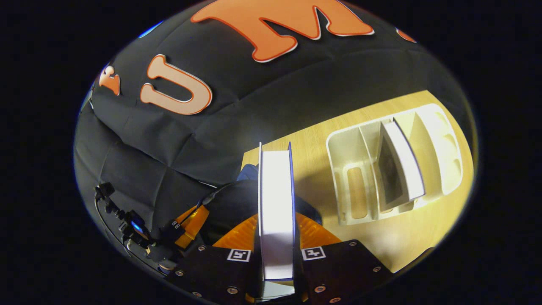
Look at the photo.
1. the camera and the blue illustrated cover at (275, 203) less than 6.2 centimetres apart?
No
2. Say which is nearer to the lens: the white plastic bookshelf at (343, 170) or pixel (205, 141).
The white plastic bookshelf at (343, 170)
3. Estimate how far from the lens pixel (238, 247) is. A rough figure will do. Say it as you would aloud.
Eight centimetres
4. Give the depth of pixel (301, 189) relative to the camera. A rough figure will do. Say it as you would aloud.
Fifty centimetres
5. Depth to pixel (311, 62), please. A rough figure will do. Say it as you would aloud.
Twenty-seven centimetres
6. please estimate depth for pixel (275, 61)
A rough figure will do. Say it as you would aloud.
Twenty-seven centimetres
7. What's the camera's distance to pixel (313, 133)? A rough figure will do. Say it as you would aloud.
Fifty-eight centimetres
